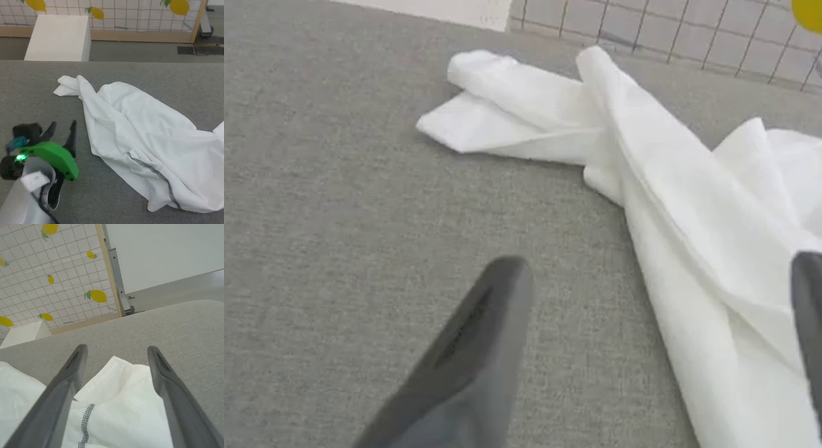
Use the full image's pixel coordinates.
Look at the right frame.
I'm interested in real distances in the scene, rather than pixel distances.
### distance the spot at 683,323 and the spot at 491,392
12.4cm

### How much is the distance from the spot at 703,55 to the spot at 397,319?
75.3cm

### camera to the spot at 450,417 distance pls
8.3cm

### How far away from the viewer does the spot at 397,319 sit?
20.6cm

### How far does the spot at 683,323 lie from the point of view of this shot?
20.1cm

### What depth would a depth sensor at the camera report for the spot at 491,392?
9.0cm

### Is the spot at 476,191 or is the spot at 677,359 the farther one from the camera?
The spot at 476,191

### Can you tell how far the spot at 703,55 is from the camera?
85.8cm

